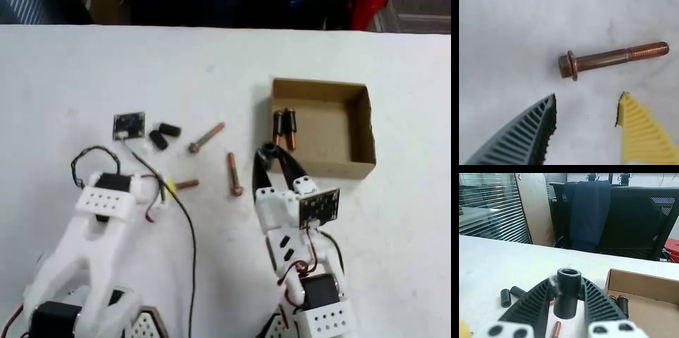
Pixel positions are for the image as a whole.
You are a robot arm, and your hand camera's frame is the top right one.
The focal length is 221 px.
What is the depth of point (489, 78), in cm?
15.3
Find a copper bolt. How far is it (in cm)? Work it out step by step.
Position in the image: (612, 58)
Opposite edges: (559, 67), (652, 58)
Size in the image = sqrt((652 - 559)^2 + (67 - 58)^2) = 93 px
Real size: about 6.6 cm
Distance from the camera = focal length * real size / size in the image = 221 * 6.6 / 93 = 15.7 cm
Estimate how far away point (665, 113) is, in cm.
16.3
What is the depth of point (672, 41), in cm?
15.8
